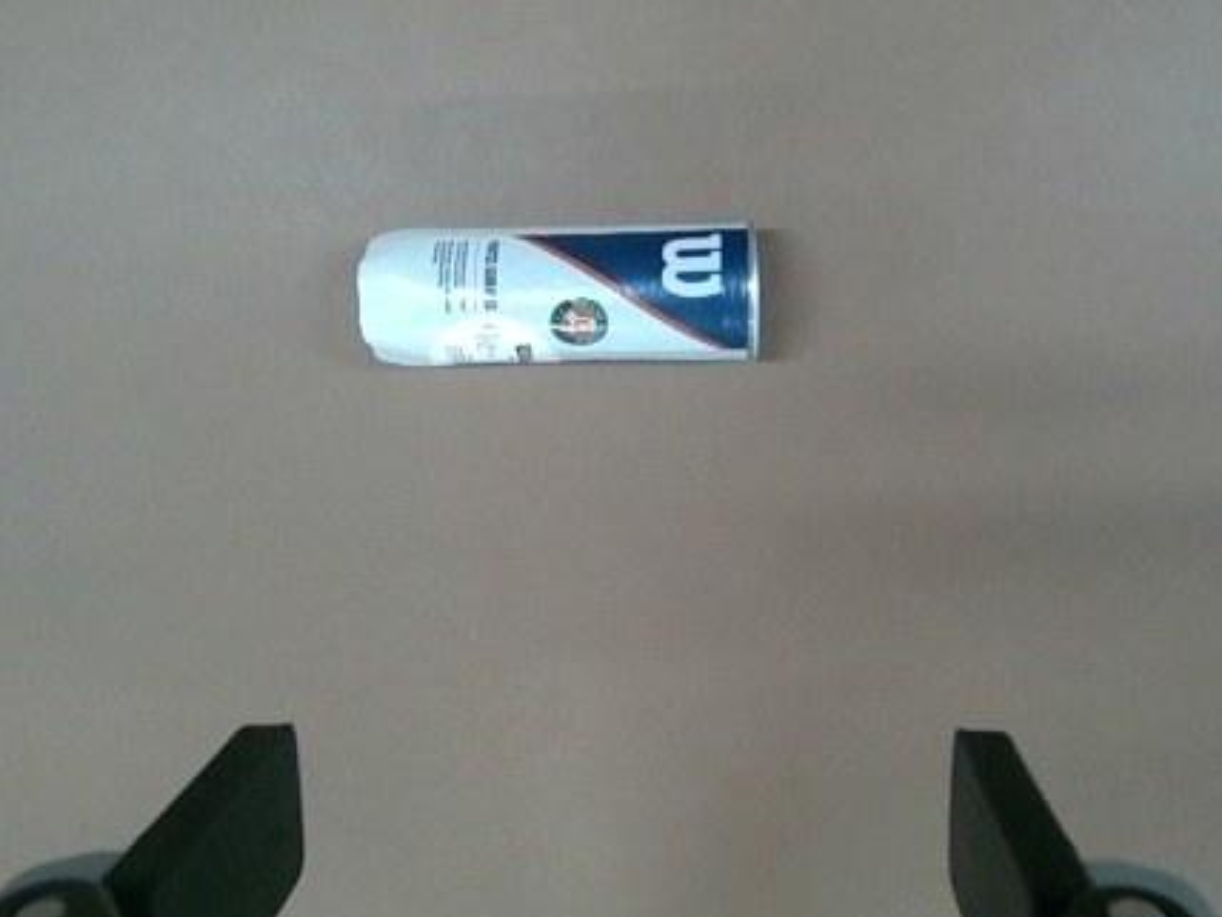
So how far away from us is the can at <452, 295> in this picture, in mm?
about 574 millimetres
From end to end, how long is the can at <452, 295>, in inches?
about 8 inches
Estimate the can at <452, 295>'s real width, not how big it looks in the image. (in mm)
about 69 millimetres
